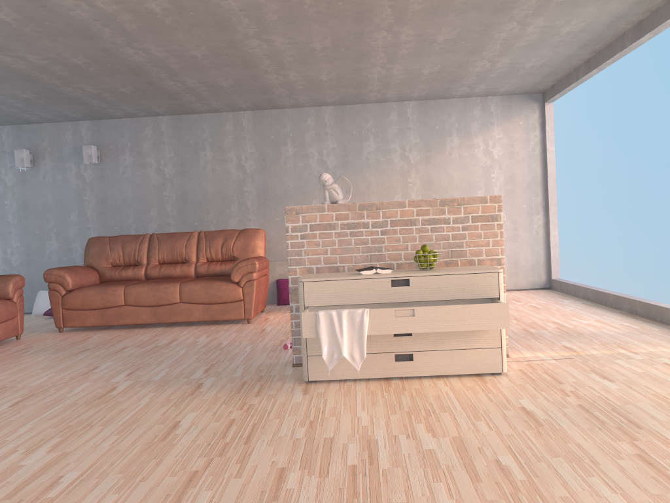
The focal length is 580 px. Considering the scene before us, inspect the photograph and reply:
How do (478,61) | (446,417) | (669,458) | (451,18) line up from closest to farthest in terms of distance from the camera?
(669,458) → (446,417) → (451,18) → (478,61)

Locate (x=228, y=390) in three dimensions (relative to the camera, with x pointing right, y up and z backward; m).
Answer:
(-0.61, -0.80, -3.33)

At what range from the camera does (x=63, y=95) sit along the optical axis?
20.2 feet

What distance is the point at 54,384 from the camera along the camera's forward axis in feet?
12.1

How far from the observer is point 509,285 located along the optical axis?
7.39 m

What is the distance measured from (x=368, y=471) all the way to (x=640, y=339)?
286cm

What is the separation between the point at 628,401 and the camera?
2753mm

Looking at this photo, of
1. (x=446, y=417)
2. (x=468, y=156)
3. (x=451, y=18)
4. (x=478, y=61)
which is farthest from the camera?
(x=468, y=156)

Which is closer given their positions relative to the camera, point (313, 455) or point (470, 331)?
point (313, 455)

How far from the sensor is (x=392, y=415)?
273 cm

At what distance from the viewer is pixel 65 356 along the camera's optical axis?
460cm

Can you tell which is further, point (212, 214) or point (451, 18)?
point (212, 214)

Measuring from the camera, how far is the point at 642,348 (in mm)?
3846

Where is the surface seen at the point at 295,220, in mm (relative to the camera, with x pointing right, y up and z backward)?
(-259, 203, -3798)

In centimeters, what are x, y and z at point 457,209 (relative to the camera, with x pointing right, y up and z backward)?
(79, 27, -376)

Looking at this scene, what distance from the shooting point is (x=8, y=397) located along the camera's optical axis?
343cm

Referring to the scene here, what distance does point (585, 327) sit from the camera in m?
4.69

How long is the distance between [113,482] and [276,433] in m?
0.71

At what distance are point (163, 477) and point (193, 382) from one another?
143 centimetres

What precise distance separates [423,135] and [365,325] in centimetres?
473

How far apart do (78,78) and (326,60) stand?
240 centimetres

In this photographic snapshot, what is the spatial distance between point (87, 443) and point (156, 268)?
3.98 metres
